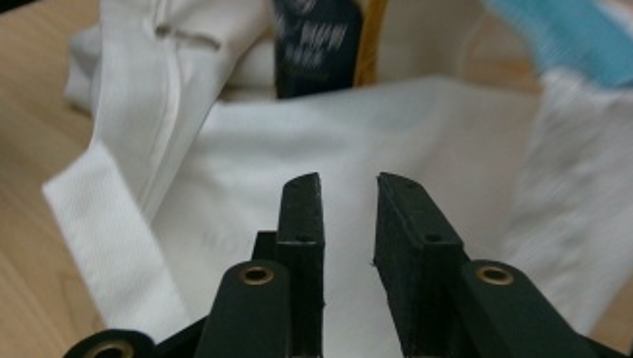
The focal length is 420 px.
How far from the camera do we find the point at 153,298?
129 millimetres

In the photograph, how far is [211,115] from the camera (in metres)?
0.19

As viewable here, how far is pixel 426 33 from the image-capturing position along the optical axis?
25.8 cm

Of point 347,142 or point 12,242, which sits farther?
point 12,242

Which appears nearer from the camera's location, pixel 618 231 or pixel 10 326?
pixel 618 231

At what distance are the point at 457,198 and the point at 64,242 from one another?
184 mm

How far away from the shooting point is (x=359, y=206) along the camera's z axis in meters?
0.17

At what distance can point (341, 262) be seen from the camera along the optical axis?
0.553 ft

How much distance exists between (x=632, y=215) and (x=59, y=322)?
0.22 m

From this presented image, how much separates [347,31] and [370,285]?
0.10 m

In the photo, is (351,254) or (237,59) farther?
(237,59)

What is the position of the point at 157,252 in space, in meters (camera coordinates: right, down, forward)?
(-0.050, 0.023, 0.132)

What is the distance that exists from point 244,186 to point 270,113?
35 mm

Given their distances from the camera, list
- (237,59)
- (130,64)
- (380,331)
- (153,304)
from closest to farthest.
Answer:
(153,304), (380,331), (130,64), (237,59)

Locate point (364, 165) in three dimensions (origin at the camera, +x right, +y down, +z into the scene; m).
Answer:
(0.020, -0.005, 0.171)

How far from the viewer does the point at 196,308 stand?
0.18m

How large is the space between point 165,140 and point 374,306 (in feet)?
0.36

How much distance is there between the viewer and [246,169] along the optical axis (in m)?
0.19

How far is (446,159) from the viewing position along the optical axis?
0.18m

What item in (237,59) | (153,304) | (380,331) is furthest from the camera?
(237,59)

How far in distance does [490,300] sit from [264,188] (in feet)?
0.43

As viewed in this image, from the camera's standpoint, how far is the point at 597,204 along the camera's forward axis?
13.8cm

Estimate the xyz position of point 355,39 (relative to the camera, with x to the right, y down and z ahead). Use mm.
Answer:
(16, -59, 179)
